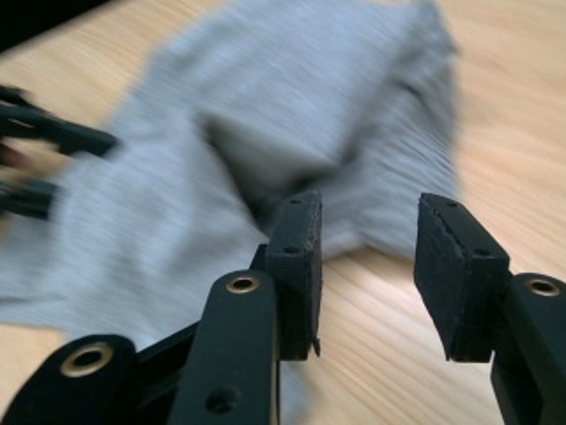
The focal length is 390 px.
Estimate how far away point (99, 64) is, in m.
0.356
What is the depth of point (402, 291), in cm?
18.5
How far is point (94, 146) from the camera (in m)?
0.249
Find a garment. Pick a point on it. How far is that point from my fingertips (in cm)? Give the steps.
Where the fingertips would meet: pixel (369, 234), depth ~ 11.2 cm
Garment: pixel (257, 151), depth ~ 19.7 cm
Ahead = object depth - fingertip depth = 19.7 - 11.2 = 8.5 cm
Right of the fingertips ~ -5.1 cm
Down from the fingertips ~ -3.8 cm
Straight-line distance = sqrt(ahead**2 + right**2 + down**2) = sqrt(8.5**2 + (-5.1)**2 + (-3.8)**2) = 10.6 cm
